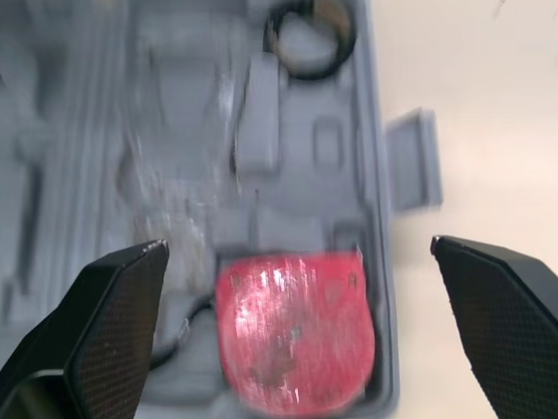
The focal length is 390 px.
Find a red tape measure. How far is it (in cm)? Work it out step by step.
Location: (296, 328)
Edge pixels: (290, 254), (301, 418)
Span in the image = √((301 - 290)² + (418 - 254)²) = 164 px
Actual span ≈ 5.9 cm
Depth = focal length · actual span / span in the image = 390 · 5.9 / 164 = 14.0 cm
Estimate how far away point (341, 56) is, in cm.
18.9
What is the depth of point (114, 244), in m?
0.163
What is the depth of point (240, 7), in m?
0.194
